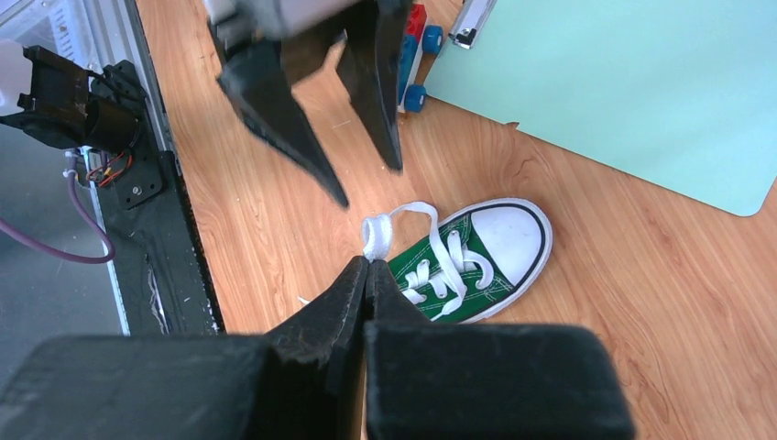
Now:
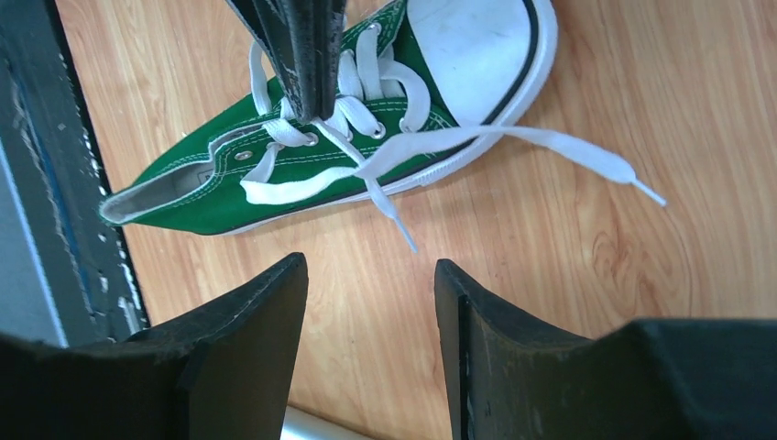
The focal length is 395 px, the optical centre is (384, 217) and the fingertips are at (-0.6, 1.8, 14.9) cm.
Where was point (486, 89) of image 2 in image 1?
[522, 262]
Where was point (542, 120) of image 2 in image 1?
[549, 274]
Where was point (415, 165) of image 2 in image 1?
[484, 306]
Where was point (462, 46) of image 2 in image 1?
[506, 241]
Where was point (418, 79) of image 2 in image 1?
[485, 259]
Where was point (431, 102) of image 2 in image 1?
[493, 271]
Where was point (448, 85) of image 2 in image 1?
[502, 262]
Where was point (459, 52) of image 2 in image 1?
[505, 244]
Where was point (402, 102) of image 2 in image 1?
[477, 272]
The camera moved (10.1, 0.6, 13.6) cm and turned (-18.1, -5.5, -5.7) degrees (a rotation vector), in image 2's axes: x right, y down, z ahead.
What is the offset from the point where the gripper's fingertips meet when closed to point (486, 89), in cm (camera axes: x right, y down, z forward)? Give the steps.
In image 1: (522, 262)
Lens distortion: small
With the camera's turn undone = (522, 262) rotated by (18.1, 5.5, 5.7) degrees = (569, 152)
Disparity in x = 569 - 486 = 83 px
Pixels from centre = 569 - 384 = 185 px
Depth = (focal length * move right - pixels from centre * move ahead) / disparity = (395 * 10.1 - 185 * 13.6) / 83 = (3989.5 - 2516) / 83 = 1473.5 / 83 = 17.8 cm
Right of the camera = (x - centre x) * depth / focal length = (486 - 384) * 17.8 / 395 = 4.6 cm
Down from the camera = (y - centre y) * depth / focal length = (89 - 217) * 17.8 / 395 = -5.8 cm
From the fingertips = (right, down, depth) - fingertips = (4.6, -5.8, 17.8) - (-0.6, 1.8, 14.9) = (5.2, -7.6, 2.9) cm
Between the fingers? no
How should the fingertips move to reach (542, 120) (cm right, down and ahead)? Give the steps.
In image 1: (549, 274)
Lens distortion: small
With the camera's turn undone = (549, 274) rotated by (18.1, 5.5, 5.7) degrees = (595, 167)
Disparity in x = 595 - 542 = 53 px
Pixels from centre = 595 - 384 = 211 px
Depth = (focal length * move right - pixels from centre * move ahead) / disparity = (395 * 10.1 - 211 * 13.6) / 53 = (3989.5 - 2869.6) / 53 = 1119.9 / 53 = 21.1 cm
Right of the camera = (x - centre x) * depth / focal length = (542 - 384) * 21.1 / 395 = 8.4 cm
Down from the camera = (y - centre y) * depth / focal length = (120 - 217) * 21.1 / 395 = -5.2 cm
From the fingertips = (right, down, depth) - fingertips = (8.4, -5.2, 21.1) - (-0.6, 1.8, 14.9) = (9.0, -7.0, 6.2) cm
Between the fingers? no
